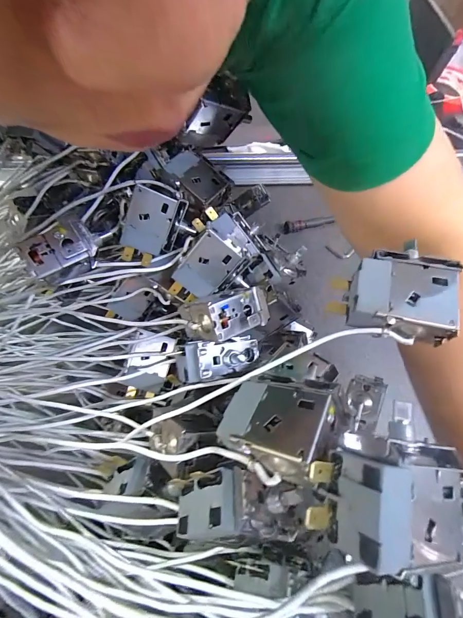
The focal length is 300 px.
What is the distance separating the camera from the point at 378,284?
0.139m

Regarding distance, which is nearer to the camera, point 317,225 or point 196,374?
point 196,374

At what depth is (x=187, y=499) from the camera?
0.448 ft

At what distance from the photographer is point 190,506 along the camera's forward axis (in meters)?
0.134

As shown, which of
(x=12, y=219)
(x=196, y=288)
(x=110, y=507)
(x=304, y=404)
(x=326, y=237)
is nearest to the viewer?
(x=304, y=404)

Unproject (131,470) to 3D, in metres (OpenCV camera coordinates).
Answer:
(-0.056, 0.092, 0.170)

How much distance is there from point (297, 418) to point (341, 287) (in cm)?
33.5

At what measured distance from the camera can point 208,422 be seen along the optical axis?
17.6cm

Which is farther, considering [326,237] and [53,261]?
[326,237]

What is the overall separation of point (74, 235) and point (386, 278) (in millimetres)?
170

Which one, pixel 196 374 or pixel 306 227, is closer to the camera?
pixel 196 374

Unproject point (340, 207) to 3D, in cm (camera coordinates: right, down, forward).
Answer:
(8.0, -7.4, 22.1)

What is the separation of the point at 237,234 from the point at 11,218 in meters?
0.196

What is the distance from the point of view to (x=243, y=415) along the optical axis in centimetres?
13.0

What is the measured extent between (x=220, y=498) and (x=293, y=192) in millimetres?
394

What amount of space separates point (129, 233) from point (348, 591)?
8.91 inches

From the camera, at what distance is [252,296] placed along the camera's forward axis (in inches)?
7.01

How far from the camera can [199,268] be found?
0.204 metres

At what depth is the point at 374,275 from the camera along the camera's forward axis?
0.461 feet

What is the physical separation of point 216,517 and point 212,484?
0.013 metres

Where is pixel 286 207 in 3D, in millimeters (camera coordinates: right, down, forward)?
(79, -145, 429)

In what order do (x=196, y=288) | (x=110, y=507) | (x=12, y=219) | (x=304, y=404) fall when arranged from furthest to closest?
(x=12, y=219), (x=196, y=288), (x=110, y=507), (x=304, y=404)

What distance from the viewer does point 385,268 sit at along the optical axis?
0.464 ft
